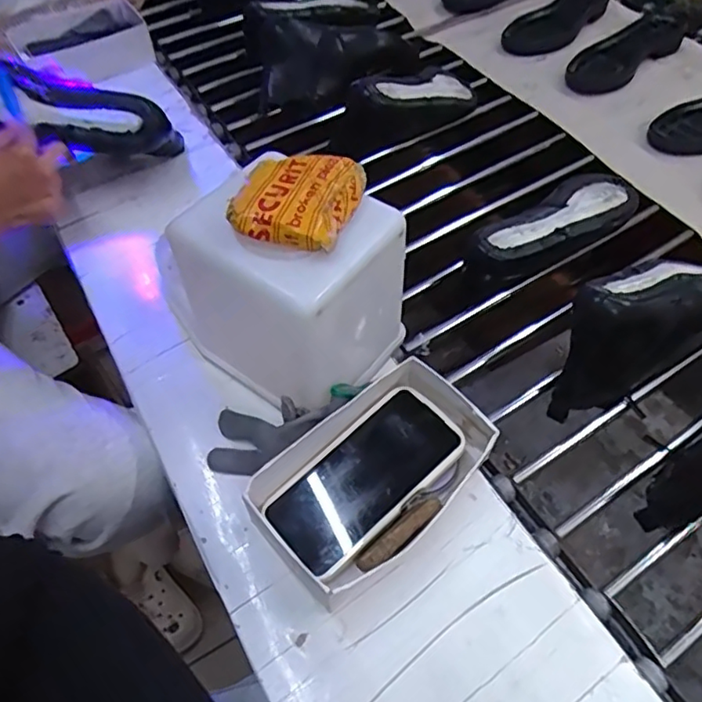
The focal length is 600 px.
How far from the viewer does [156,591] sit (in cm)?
114.5

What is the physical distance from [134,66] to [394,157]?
18.29 inches

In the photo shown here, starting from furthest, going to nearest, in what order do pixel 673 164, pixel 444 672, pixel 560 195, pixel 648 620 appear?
pixel 673 164
pixel 560 195
pixel 648 620
pixel 444 672

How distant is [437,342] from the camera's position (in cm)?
65.5

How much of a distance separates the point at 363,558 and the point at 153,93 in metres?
0.775

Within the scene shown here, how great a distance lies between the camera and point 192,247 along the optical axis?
1.635 ft

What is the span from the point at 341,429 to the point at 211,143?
0.499m

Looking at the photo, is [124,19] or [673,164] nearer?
[673,164]

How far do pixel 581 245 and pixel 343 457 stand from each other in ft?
1.340

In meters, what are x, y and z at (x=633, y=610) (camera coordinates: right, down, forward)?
(0.300, 0.276, 0.634)

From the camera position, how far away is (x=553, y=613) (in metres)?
0.446

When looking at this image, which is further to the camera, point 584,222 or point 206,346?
point 584,222

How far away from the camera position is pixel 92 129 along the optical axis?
690mm

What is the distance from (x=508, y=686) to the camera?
41.8cm

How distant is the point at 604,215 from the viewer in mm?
682

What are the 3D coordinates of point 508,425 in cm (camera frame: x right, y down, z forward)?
(20.0, 9.4, 75.5)

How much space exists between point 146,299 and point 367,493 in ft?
1.016

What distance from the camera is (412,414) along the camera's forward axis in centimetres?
50.6

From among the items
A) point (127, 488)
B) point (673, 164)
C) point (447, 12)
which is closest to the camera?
point (127, 488)

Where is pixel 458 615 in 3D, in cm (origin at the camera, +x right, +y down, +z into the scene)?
(8.1, 19.9, 44.8)

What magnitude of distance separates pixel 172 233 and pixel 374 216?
16.7cm

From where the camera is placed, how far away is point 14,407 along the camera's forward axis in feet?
1.914

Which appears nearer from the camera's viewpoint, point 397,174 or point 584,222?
point 584,222
